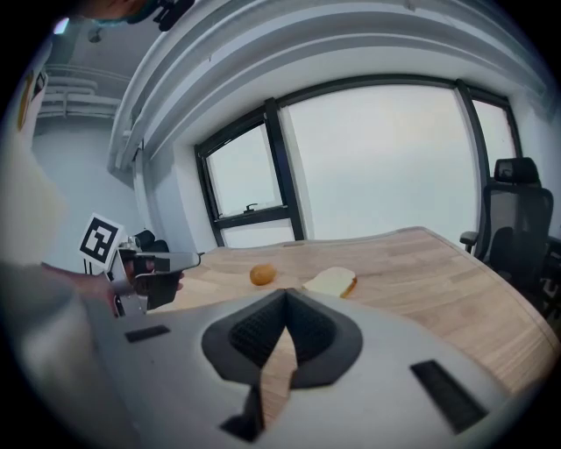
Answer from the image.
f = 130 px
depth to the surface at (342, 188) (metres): 0.894
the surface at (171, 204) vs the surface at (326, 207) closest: surface at (326, 207)
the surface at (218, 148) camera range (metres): 1.124
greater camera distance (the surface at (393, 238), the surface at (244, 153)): surface at (244, 153)
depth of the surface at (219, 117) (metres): 0.864
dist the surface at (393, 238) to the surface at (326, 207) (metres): 0.541
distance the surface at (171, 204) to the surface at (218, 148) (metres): 0.751
